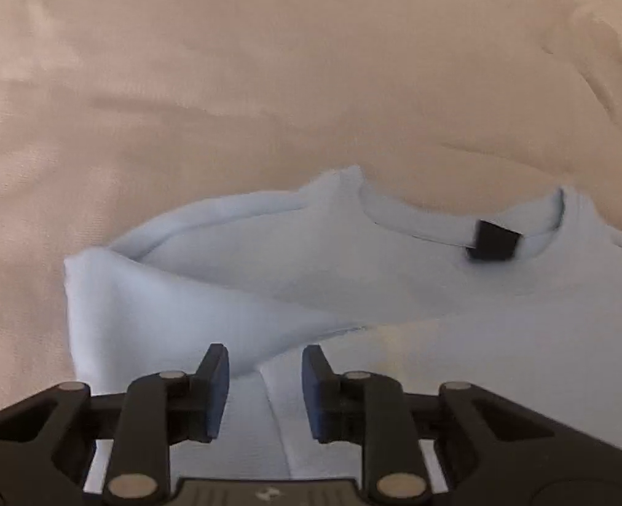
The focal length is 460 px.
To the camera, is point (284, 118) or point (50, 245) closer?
point (50, 245)

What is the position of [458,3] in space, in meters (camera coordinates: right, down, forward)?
(0.208, -0.339, 0.541)

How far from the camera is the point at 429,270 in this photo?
0.762ft

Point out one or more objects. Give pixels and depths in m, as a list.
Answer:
- bed [155, 109]: 0.271 m
- blue sweatshirt [493, 342]: 0.219 m

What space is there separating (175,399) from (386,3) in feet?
1.679

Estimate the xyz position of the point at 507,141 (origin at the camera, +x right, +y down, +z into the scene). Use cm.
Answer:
(16.2, -9.1, 34.5)

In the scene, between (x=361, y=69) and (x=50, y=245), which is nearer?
(x=50, y=245)

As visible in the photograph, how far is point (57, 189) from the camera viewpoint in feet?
0.711

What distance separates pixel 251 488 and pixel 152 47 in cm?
33.4

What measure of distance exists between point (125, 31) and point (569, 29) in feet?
2.051

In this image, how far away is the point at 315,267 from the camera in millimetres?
214

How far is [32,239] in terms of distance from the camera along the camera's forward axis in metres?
0.195

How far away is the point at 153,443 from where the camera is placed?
0.074 m

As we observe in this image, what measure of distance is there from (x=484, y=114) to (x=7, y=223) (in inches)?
14.21

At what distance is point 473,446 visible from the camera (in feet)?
0.246

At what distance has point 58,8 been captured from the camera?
11.76 inches

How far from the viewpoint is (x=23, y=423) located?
0.077 metres
